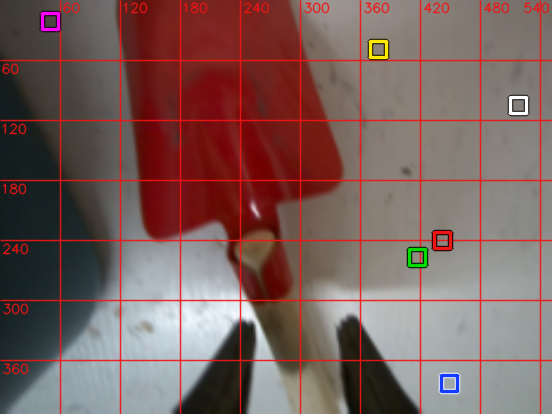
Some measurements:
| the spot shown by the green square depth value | 10.8 centimeters |
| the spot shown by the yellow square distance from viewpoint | 9.1 centimeters |
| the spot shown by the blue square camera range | 12.1 centimeters |
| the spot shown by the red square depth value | 10.6 centimeters |
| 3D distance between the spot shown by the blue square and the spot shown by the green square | 7.3 centimeters |
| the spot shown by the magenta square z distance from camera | 9.2 centimeters |
